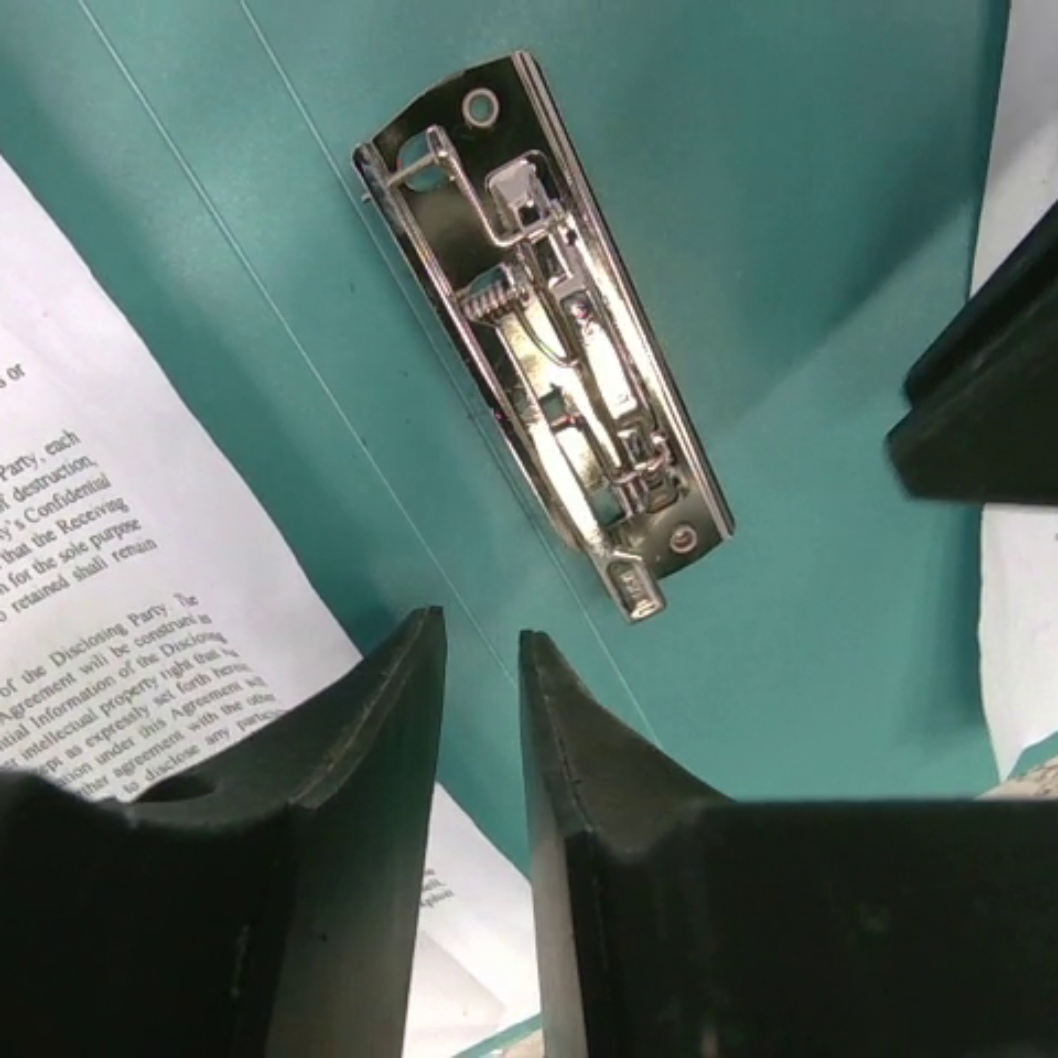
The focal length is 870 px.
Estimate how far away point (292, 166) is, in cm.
13.8
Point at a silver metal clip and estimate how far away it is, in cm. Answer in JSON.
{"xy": [474, 177], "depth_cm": 14.1}
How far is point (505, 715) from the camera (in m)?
0.186
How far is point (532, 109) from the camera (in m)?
0.139
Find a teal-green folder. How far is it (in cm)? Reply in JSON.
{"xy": [783, 155], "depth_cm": 15.2}
